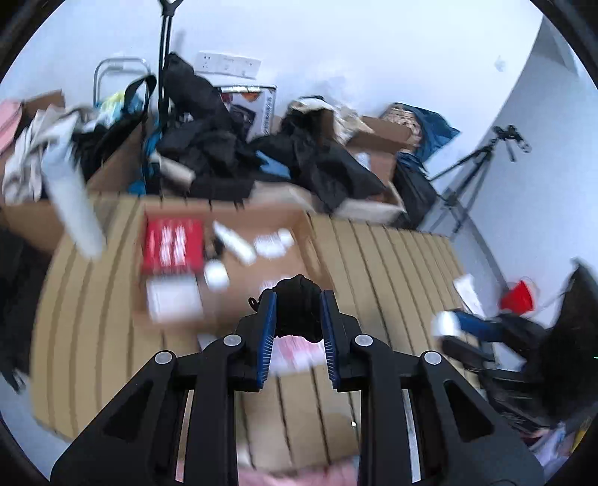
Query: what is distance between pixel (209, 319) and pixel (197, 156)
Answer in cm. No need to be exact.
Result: 45 cm
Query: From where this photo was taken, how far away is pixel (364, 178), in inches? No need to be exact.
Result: 21 in
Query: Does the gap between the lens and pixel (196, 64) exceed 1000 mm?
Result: nope
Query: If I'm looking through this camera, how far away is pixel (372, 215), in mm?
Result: 650 mm
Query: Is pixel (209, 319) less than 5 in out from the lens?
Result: nope
